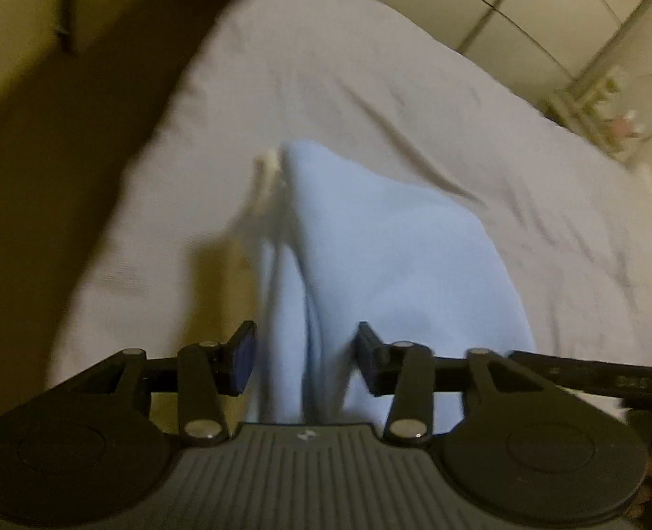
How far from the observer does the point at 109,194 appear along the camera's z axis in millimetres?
793

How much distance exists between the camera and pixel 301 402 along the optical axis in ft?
0.446

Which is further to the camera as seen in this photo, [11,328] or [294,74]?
[11,328]

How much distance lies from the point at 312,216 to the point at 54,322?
774 millimetres

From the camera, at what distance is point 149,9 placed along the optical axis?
117.1cm

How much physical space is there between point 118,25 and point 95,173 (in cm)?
84.3

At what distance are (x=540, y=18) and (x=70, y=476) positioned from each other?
239.4 cm

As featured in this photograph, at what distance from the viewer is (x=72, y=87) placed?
0.848 metres

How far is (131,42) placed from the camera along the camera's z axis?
1.037 metres

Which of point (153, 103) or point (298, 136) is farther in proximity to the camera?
point (153, 103)

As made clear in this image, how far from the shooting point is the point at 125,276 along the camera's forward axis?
208 millimetres

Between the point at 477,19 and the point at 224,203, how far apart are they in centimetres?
203.0

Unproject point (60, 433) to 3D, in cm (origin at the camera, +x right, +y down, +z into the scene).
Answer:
(-5.3, 3.5, 4.9)

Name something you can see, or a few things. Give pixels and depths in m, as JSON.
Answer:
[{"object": "white wrinkled bedsheet", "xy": [360, 86], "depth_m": 0.474}]

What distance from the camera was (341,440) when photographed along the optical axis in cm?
6.1

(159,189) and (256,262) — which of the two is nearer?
(256,262)

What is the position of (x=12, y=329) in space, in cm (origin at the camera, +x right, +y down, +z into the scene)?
(-72.2, 15.7, 56.0)

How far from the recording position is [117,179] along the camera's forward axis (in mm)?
818
